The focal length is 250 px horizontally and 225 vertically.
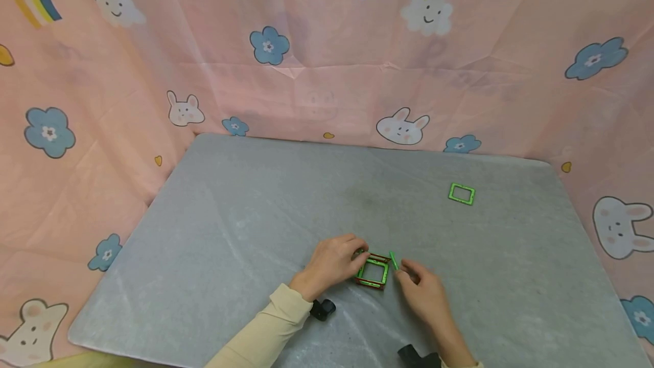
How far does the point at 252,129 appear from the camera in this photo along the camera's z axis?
2.351 ft

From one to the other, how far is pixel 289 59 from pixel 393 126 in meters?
0.308

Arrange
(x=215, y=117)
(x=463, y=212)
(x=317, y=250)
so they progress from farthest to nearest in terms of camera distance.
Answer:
(x=215, y=117) → (x=463, y=212) → (x=317, y=250)

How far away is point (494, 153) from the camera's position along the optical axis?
66.1 centimetres

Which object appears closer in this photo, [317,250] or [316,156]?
[317,250]

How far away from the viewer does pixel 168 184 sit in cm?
65.7

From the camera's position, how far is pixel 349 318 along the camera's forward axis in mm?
454

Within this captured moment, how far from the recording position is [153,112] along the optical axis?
23.80 inches

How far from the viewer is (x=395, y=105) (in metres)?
0.588

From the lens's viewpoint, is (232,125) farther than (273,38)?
Yes

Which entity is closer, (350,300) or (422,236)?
(350,300)

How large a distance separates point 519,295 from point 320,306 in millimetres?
376

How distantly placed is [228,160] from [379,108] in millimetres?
430

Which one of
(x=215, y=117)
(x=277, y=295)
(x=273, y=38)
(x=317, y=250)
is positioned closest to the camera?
(x=277, y=295)

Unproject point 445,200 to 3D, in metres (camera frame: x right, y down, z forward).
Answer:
(0.309, 0.043, 0.597)

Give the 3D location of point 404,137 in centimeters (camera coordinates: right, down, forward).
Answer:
(23.1, -13.7, 65.6)

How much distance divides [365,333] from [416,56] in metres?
0.595

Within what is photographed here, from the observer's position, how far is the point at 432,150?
0.676 metres

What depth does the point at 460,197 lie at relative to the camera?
23.34 inches

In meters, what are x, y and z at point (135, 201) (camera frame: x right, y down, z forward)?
(-0.424, 0.045, 0.572)

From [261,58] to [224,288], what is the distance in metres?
0.548

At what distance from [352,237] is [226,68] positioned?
20.46 inches

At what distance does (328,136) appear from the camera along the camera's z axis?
685 mm
